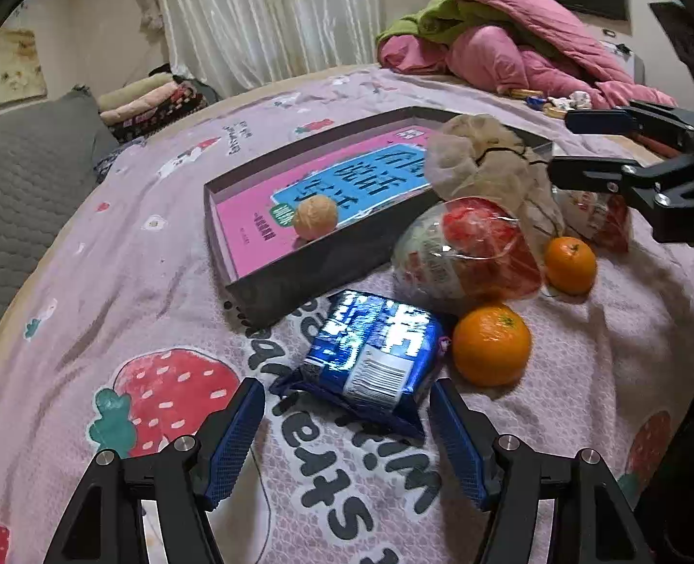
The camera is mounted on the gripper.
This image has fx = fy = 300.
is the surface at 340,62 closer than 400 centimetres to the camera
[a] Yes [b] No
[a] Yes

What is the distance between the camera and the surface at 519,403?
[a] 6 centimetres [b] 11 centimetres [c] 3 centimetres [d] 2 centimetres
[b] 11 centimetres

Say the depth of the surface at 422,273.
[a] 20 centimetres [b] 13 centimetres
[b] 13 centimetres

